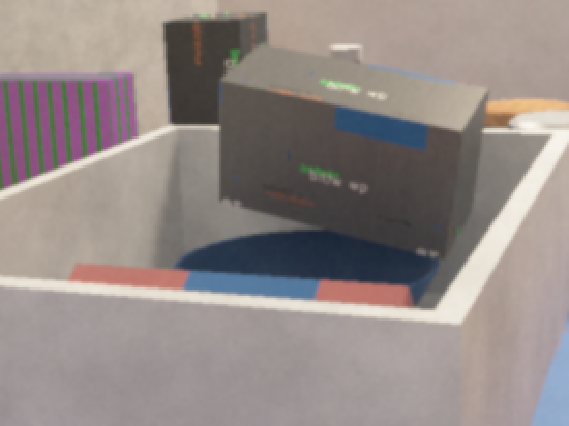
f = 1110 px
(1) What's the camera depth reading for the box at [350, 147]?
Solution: 0.703 meters.
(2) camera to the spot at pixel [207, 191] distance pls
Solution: 0.849 meters.
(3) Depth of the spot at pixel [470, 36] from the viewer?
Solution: 1.228 meters.
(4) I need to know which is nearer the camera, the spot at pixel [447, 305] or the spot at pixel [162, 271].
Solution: The spot at pixel [447, 305].
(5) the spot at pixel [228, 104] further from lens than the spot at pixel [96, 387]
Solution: Yes.
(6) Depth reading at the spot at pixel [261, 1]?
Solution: 1.311 meters.
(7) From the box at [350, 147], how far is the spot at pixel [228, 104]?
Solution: 0.086 meters.
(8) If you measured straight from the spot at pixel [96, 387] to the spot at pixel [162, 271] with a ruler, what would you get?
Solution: 0.107 meters.
